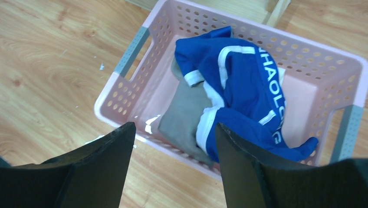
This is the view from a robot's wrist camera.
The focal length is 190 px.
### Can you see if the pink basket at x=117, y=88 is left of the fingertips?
yes

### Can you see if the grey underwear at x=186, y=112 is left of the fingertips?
no

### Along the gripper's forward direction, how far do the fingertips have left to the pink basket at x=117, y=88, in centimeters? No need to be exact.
The pink basket at x=117, y=88 is 10 cm ahead.

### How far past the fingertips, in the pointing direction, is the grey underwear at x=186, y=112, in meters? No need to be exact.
Approx. 0.08 m.

